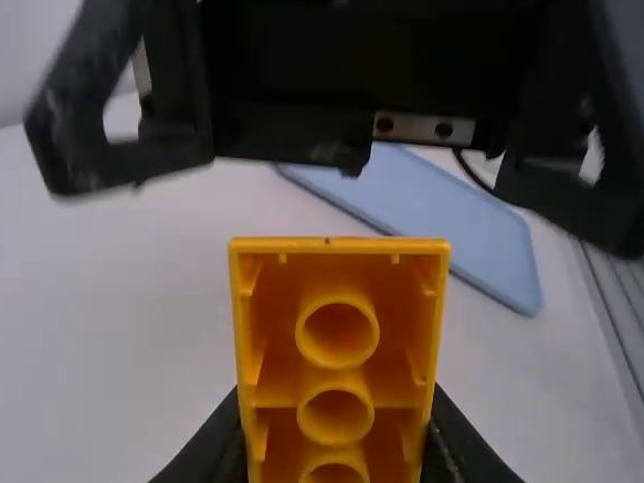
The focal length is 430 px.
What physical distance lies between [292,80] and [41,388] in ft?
0.738

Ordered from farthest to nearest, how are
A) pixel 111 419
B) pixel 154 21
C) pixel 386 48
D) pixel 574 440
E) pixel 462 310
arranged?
pixel 462 310 → pixel 574 440 → pixel 111 419 → pixel 386 48 → pixel 154 21

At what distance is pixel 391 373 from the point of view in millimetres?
72

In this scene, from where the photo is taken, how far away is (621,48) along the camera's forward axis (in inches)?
3.13

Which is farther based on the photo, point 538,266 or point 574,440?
point 538,266

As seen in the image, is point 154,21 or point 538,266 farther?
point 538,266

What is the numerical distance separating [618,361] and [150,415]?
52.7 cm

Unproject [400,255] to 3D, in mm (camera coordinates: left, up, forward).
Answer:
(-12, -2, 68)

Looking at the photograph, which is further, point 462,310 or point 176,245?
point 462,310

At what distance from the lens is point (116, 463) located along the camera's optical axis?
9.00 inches

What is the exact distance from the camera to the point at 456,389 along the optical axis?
0.374 metres

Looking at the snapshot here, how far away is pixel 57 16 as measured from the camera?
0.394m

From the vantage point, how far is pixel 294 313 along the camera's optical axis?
0.071 metres

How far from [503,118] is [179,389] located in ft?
0.792

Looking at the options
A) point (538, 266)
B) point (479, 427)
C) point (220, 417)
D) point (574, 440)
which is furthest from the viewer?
point (538, 266)

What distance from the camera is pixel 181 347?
0.297 metres

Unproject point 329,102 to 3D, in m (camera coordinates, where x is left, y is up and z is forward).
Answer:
(-0.003, 0.045, 0.140)

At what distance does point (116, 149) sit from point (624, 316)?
2.226 feet

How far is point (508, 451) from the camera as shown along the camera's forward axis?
13.50 inches

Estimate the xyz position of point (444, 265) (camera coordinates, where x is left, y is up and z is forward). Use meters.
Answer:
(-0.018, -0.004, 0.063)

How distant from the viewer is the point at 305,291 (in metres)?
0.069

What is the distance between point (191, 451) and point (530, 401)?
0.418 m

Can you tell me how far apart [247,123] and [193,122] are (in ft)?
0.068
